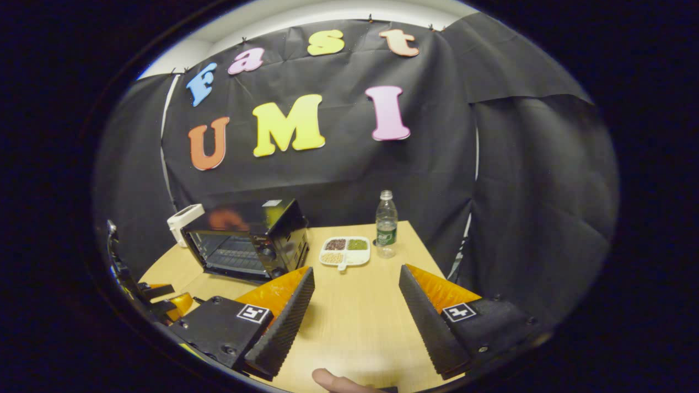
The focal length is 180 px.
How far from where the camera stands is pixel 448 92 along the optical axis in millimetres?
644

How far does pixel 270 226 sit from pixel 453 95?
3.305ft

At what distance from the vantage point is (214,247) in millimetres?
454

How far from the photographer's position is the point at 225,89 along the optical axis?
636mm

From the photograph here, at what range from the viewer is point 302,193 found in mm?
832

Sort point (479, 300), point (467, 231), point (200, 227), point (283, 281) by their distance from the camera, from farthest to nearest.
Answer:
point (467, 231) → point (200, 227) → point (283, 281) → point (479, 300)

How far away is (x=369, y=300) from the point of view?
0.346 metres

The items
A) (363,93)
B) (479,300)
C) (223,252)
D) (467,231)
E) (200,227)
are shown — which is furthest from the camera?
(467,231)

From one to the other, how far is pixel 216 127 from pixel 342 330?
113.0 centimetres

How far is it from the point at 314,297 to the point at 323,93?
0.907 m

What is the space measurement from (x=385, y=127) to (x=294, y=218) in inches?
23.04

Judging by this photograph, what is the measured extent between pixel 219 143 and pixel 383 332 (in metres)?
1.126

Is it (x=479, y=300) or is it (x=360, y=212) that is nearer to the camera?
(x=479, y=300)

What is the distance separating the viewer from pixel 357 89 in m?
0.695

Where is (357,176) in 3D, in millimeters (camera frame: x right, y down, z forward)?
(37, -106, 811)

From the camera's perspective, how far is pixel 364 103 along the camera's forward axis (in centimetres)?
71.6

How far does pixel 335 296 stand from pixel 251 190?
28.66 inches

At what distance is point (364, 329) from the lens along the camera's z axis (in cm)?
26.0

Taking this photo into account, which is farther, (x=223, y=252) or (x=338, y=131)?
(x=338, y=131)

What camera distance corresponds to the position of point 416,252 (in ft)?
1.705

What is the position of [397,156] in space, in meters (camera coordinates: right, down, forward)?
(0.219, -0.210, 0.779)

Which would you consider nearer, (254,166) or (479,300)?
(479,300)

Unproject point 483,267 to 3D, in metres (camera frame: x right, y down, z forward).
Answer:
(0.700, 0.416, 0.656)
